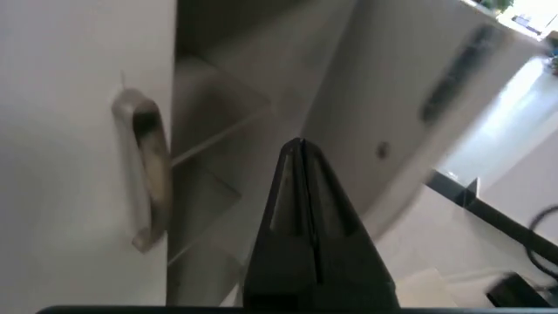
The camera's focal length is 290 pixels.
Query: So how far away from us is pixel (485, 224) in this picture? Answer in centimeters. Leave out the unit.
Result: 68.0
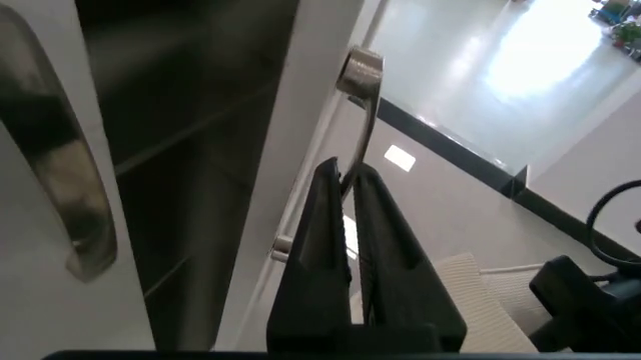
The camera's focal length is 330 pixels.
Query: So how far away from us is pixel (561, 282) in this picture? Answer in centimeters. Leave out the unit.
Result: 22.8
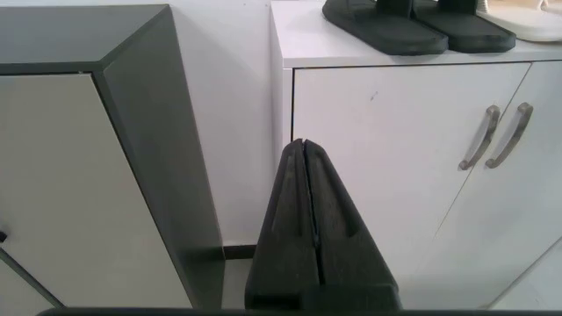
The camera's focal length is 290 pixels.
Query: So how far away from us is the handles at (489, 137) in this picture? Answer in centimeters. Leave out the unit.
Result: 34.1
